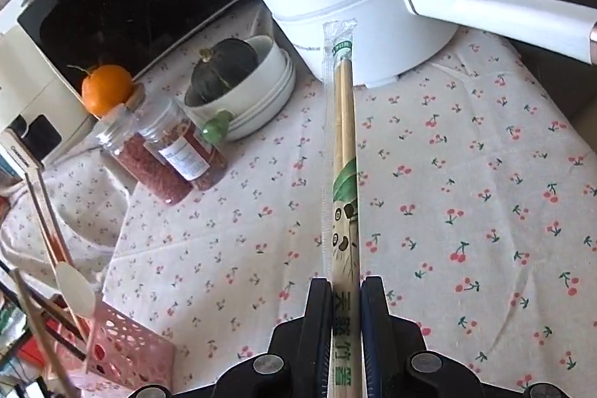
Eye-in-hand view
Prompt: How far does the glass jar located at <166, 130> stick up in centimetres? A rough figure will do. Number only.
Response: 12

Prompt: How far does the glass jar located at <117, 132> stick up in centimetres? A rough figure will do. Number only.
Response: 15

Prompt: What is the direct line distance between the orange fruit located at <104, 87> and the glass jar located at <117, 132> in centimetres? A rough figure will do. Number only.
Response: 11

